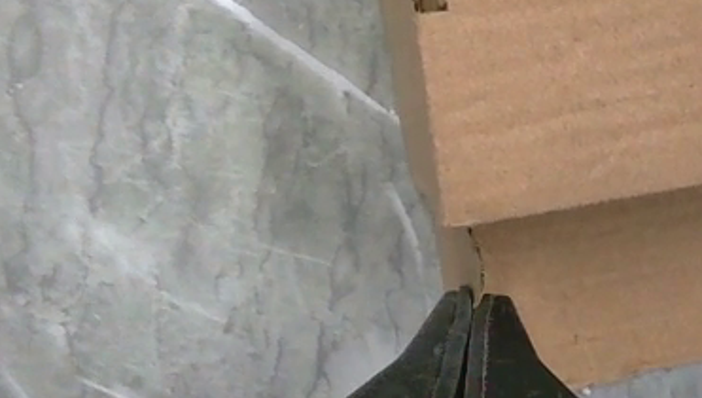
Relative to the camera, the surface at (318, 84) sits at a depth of 17 centimetres.
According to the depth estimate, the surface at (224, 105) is 17 centimetres from the camera.
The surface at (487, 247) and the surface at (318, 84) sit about 5 centimetres from each other.
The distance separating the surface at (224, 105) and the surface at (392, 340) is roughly 6 centimetres.
